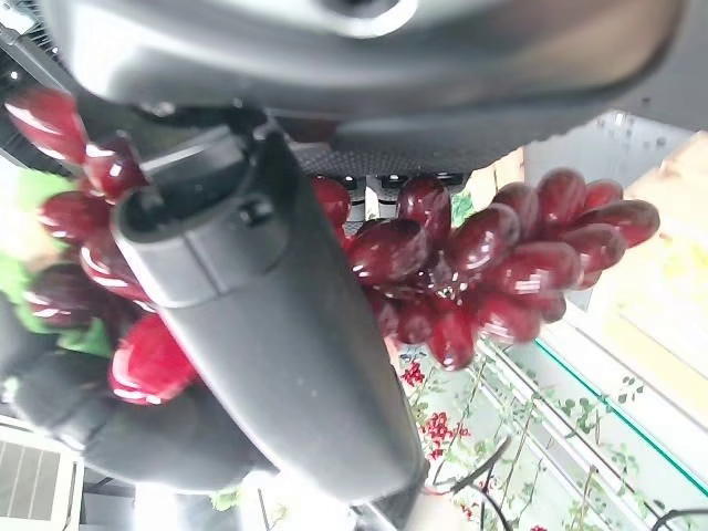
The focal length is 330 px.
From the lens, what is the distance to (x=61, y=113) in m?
0.090

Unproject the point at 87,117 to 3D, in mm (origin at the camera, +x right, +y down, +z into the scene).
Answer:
(-54, -32, 68)

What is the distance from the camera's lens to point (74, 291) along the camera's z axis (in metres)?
0.113

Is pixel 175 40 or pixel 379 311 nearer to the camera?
pixel 175 40

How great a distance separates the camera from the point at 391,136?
60 mm

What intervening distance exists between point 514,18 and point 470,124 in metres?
0.017

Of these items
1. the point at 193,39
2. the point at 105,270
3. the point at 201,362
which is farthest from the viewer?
the point at 105,270

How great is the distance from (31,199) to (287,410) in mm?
118

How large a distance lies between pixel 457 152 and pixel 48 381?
0.148 meters

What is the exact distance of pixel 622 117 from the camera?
474mm

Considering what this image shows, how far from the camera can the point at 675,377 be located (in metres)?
0.598

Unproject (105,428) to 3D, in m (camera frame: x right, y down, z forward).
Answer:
(-0.088, 0.055, 0.119)

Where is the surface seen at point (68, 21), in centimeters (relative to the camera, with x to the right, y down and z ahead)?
(-3.6, -3.3, 4.2)

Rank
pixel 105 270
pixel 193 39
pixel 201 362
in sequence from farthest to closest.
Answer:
pixel 105 270 > pixel 201 362 > pixel 193 39

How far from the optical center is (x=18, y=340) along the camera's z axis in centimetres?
11.1

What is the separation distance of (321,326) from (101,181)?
7.5 cm

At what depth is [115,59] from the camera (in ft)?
0.147

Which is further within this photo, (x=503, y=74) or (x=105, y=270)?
(x=105, y=270)

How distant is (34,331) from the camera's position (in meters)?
0.112

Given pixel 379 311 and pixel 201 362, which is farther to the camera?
pixel 379 311

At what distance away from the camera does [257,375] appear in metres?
0.066

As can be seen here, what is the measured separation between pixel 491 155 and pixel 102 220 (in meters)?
0.113

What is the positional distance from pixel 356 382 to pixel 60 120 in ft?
0.352
